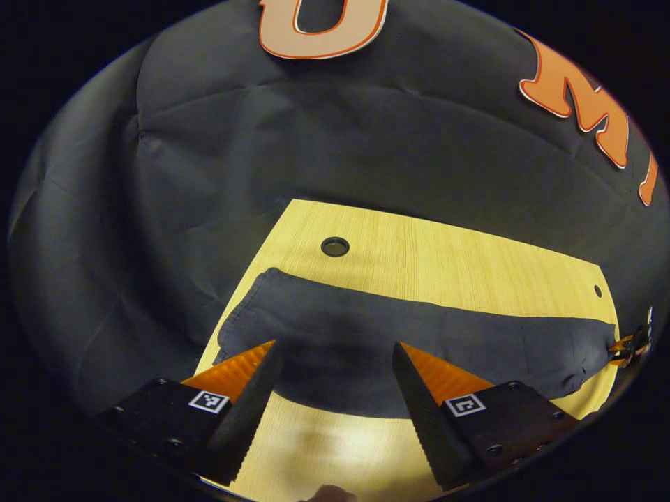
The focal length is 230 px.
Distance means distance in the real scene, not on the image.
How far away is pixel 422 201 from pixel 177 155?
0.504m

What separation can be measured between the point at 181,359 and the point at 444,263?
0.844 m

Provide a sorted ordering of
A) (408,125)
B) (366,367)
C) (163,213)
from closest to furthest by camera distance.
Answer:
1. (366,367)
2. (408,125)
3. (163,213)

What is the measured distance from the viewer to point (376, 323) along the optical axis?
251mm

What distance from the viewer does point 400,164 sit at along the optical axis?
1.141 ft

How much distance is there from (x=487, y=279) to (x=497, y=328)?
107 mm

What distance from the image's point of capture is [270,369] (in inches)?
4.41

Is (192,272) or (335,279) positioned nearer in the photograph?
(335,279)

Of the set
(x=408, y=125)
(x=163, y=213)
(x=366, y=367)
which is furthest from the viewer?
(x=163, y=213)

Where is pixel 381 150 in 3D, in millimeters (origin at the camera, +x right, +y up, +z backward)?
(77, 193, -335)

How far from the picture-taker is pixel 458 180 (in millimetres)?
337

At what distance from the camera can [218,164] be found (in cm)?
38.2

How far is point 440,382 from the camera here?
8.0 centimetres

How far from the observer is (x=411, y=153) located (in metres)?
0.325

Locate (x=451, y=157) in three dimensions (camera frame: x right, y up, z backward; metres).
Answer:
(0.193, 0.178, -0.307)

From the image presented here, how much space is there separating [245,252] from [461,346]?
52.0 centimetres

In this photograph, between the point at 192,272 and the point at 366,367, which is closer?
the point at 366,367

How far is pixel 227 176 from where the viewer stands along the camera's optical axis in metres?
0.409

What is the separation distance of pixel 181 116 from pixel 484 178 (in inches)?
22.90

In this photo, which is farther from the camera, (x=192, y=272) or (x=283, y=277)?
(x=192, y=272)

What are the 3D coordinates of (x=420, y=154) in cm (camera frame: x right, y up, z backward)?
(14.1, 18.3, -32.0)

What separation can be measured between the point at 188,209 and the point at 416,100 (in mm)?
503

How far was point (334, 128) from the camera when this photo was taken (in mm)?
322
